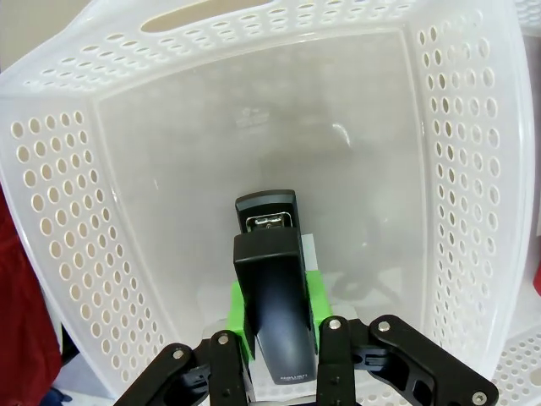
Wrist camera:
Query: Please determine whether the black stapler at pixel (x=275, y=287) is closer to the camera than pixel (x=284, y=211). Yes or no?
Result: yes
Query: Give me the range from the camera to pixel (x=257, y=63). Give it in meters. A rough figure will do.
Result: Pixel (x=257, y=63) sits about 0.15 m away.
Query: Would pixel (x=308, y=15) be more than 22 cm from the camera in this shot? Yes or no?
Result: no
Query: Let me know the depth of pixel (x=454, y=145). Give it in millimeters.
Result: 130 mm or so.
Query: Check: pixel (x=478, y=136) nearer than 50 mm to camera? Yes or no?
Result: no
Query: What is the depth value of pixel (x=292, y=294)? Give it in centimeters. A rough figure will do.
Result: Close to 12 cm.
